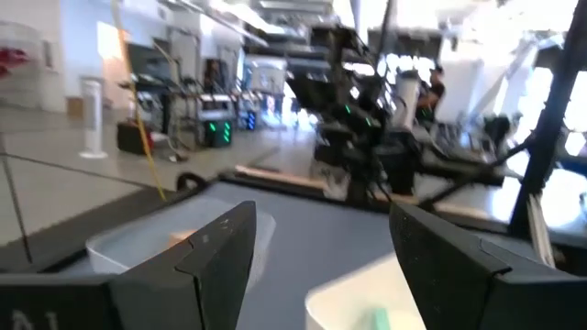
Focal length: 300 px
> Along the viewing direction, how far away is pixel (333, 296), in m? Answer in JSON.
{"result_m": 0.30}
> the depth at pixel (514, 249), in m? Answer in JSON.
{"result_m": 0.59}
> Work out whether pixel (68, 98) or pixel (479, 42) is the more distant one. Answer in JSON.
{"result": "pixel (68, 98)"}
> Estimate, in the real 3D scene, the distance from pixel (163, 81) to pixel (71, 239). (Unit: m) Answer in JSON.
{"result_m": 3.05}
